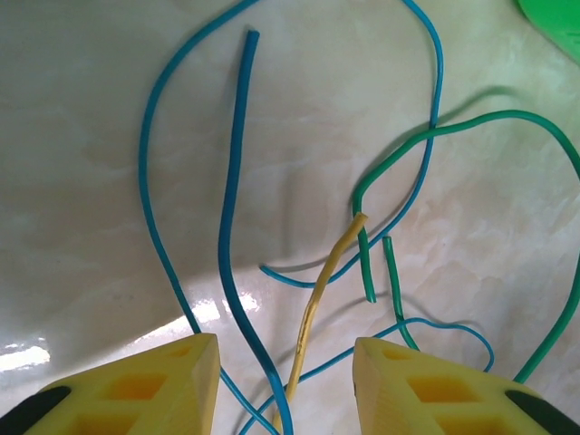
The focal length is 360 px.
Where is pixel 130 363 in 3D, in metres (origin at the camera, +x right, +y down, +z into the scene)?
(-0.032, 0.029, 0.072)

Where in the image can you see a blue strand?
(226, 227)

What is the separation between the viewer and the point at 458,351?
0.181 meters

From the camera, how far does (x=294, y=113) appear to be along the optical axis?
0.338 ft

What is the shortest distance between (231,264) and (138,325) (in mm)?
31

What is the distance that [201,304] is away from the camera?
0.106m

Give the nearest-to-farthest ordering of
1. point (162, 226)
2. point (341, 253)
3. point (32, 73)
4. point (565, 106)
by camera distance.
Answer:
point (32, 73) < point (162, 226) < point (341, 253) < point (565, 106)

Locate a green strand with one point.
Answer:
[435, 131]

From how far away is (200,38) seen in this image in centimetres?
8.6

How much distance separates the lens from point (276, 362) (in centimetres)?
12.6

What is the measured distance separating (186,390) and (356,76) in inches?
3.79

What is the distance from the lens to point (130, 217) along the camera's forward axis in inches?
3.53

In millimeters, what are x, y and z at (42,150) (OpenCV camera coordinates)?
(-53, -15, 77)

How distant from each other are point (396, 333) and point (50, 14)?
15.5 centimetres

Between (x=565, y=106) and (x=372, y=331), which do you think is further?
(x=565, y=106)

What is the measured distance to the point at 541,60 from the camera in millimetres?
148

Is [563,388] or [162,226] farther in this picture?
[563,388]

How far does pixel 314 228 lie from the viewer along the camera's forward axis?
0.117 meters

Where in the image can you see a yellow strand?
(326, 272)

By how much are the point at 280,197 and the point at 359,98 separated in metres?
0.040
